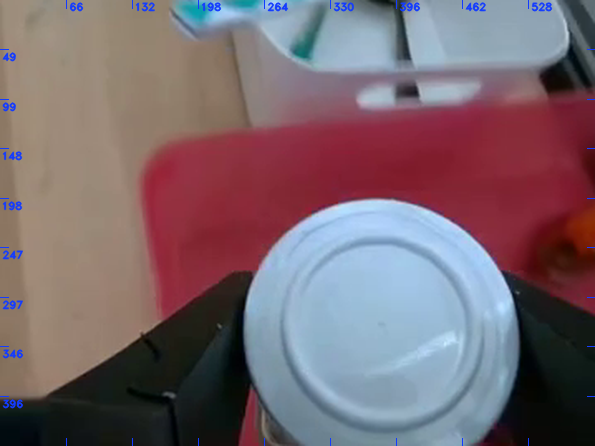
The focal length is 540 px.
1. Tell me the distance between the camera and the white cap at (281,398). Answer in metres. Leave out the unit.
0.080
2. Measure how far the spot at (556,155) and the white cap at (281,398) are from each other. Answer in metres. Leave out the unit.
0.263
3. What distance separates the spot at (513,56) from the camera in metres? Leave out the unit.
0.257
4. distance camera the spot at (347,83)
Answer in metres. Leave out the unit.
0.205
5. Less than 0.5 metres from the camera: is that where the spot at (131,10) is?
yes
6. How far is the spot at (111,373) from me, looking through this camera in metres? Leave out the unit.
0.066
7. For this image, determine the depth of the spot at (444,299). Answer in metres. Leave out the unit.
0.085
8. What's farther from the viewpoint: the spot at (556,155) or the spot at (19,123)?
spot at (556,155)
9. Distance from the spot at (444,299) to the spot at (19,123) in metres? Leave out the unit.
0.234
